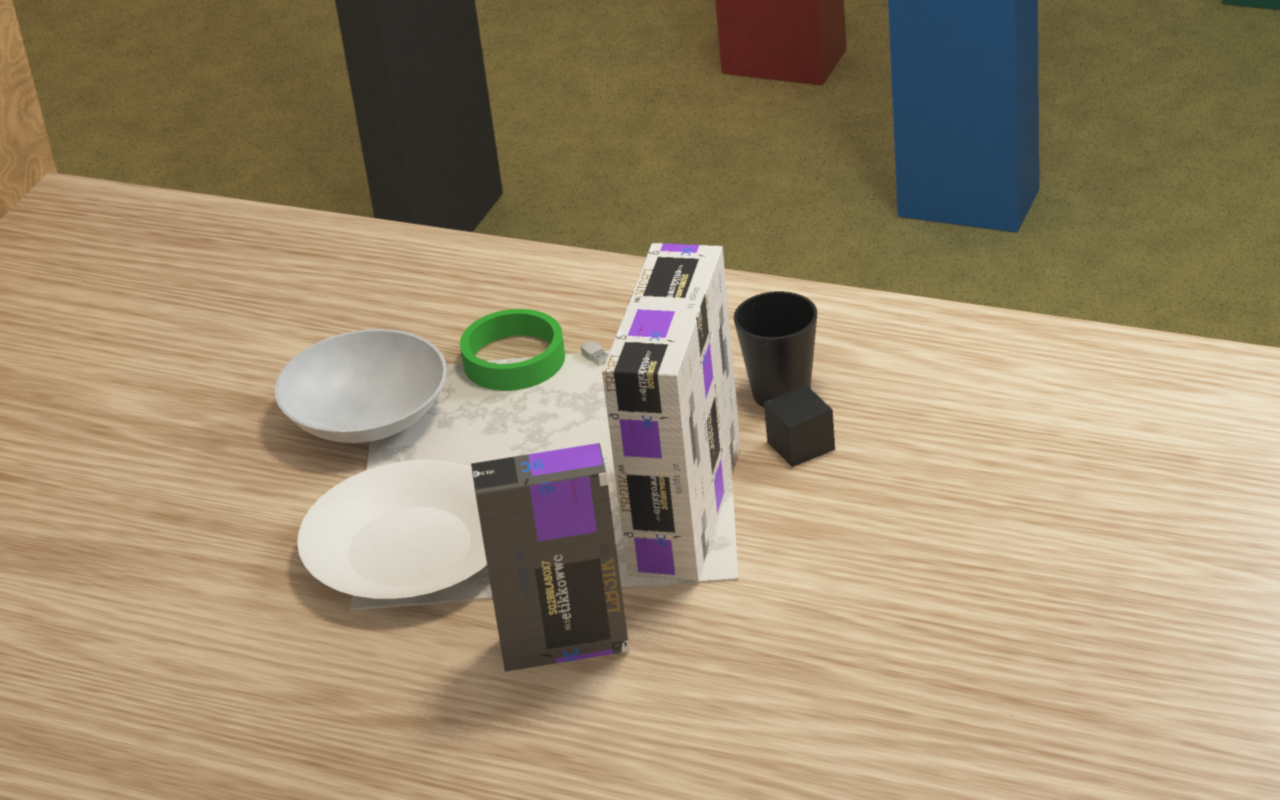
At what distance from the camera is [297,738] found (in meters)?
2.033

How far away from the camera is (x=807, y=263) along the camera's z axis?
13.427 feet

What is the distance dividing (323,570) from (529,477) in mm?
261

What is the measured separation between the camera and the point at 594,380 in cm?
236.2

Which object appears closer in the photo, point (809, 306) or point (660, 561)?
point (660, 561)

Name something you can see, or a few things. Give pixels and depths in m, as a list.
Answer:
- USB stick [594, 352]: 2.384 m

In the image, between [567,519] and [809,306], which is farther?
[809,306]

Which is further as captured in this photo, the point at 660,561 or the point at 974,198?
the point at 974,198

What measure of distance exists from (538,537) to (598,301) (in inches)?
19.84

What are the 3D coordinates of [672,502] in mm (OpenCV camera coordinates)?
(25, 79, 2088)

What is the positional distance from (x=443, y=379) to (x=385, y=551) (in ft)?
0.627

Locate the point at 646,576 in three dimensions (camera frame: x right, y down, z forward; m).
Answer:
(0.005, 0.139, 2.141)

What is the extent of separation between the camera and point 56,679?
6.934 feet

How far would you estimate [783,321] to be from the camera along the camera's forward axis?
2.315m

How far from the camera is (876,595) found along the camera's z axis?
210.2 cm

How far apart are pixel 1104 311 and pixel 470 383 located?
5.752ft

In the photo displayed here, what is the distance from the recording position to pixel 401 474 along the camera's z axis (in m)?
2.248

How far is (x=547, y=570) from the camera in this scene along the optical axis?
79.45 inches
